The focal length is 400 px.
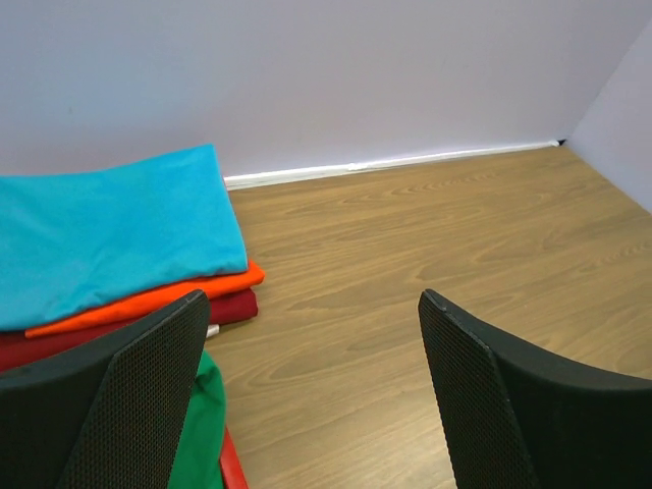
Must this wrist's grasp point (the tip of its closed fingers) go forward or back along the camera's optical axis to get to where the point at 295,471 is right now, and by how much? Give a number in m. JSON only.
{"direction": "forward", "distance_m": 0.221}

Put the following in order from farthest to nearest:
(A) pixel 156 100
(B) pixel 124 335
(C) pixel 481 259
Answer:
(C) pixel 481 259, (A) pixel 156 100, (B) pixel 124 335

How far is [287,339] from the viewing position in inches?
18.16

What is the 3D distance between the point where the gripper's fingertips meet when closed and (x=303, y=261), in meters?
0.397

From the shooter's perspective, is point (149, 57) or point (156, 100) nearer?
point (149, 57)

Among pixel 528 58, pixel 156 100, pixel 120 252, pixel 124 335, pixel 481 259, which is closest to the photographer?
pixel 124 335

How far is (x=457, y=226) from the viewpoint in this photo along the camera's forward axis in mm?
647

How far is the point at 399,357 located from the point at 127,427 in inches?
16.13

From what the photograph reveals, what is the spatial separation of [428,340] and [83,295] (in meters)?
0.355

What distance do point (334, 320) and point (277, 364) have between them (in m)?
0.090

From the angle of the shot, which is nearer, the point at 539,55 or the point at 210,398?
the point at 210,398

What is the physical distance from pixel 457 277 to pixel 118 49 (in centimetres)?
51.7

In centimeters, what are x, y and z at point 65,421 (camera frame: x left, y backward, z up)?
(4.7, -7.0, -3.1)

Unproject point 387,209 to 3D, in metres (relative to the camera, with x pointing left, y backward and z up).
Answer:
(-0.095, -0.647, 0.065)

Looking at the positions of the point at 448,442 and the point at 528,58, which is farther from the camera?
the point at 528,58

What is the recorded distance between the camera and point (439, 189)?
0.707 m

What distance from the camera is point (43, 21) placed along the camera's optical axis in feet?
1.340

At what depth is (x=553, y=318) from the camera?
0.546m

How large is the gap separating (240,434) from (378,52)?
53.1 centimetres

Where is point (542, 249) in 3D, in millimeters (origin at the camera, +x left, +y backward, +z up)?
(-346, -642, 1)

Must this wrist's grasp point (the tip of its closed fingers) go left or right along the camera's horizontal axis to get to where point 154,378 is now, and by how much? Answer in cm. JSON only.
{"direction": "left", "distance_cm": 3.9}

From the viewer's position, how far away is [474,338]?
0.315 ft

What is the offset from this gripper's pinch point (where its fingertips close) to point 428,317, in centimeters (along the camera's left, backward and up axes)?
(-4.1, 1.0, -0.5)

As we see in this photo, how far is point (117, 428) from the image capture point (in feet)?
0.285

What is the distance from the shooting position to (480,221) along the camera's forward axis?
664 millimetres

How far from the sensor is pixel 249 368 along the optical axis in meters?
0.431

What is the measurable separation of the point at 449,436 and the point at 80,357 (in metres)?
0.100
